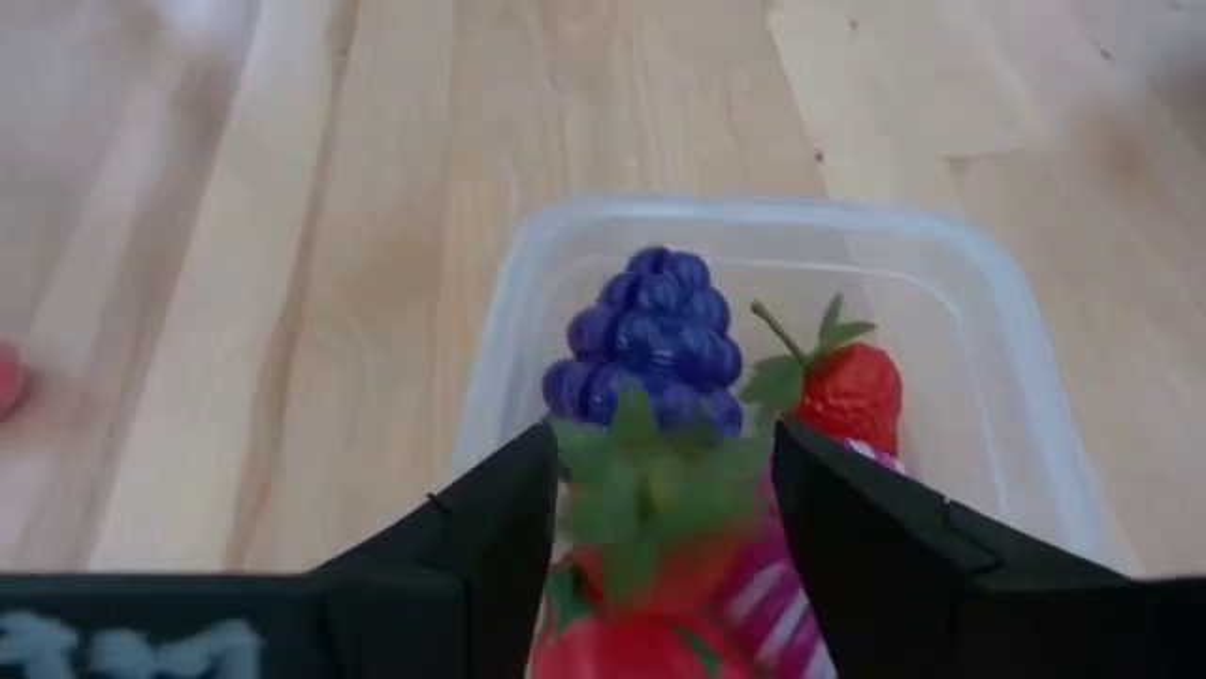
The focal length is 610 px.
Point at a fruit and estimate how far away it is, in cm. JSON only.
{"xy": [664, 512], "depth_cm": 10.6}
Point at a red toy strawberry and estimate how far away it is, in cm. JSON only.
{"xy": [831, 385], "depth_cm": 14.7}
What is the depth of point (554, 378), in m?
0.140
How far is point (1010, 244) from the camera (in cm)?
20.6
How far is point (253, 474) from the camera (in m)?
0.177
